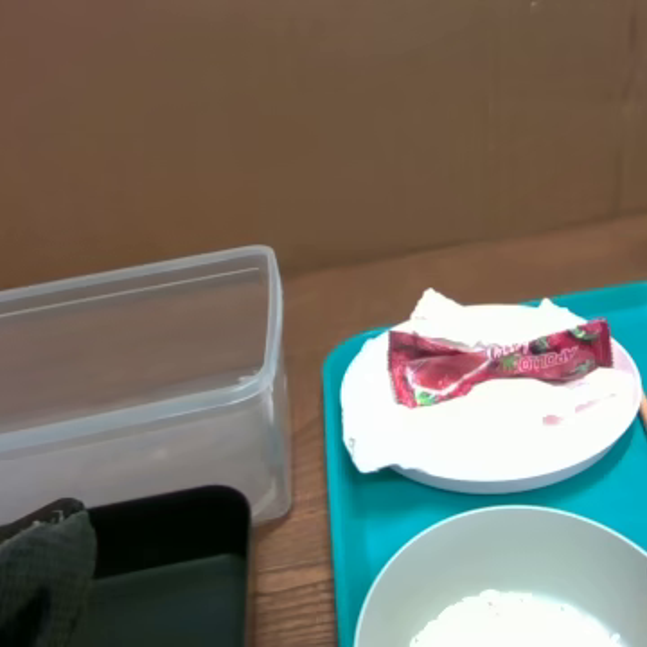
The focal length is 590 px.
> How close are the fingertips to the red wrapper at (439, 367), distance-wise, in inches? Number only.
10.7
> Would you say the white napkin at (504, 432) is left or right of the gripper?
right
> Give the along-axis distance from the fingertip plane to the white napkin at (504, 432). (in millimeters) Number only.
212
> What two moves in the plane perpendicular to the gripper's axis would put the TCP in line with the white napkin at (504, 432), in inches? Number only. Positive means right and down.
(3.0, 5.4)
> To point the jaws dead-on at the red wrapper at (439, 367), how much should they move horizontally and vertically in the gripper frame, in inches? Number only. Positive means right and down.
(1.5, 4.4)
